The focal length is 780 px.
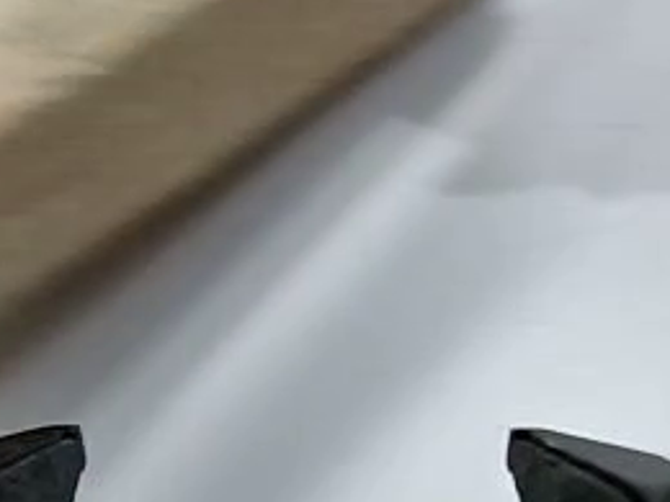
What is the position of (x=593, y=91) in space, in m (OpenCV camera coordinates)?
(0.049, -0.029, 0.161)

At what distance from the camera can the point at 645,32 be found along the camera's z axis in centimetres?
16.7

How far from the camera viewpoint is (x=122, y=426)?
0.447ft

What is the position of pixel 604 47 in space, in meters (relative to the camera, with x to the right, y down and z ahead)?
(0.052, -0.038, 0.167)

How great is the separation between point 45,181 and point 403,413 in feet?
0.25

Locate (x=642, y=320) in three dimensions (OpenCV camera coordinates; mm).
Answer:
(49, 12, 129)

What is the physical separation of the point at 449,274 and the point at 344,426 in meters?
0.03

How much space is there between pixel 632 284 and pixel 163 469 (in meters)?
0.09

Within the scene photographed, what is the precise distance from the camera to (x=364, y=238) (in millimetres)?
151

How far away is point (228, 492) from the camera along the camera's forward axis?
0.12 meters

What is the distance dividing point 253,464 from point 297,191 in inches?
2.29

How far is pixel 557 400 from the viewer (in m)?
0.12

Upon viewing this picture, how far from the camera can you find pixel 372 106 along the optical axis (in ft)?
0.56

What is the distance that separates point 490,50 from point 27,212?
0.10 meters

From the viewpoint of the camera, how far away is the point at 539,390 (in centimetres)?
12.5

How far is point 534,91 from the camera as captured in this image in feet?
0.54

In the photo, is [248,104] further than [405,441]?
Yes

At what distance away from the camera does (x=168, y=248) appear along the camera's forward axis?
0.16 meters

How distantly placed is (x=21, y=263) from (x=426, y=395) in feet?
0.26
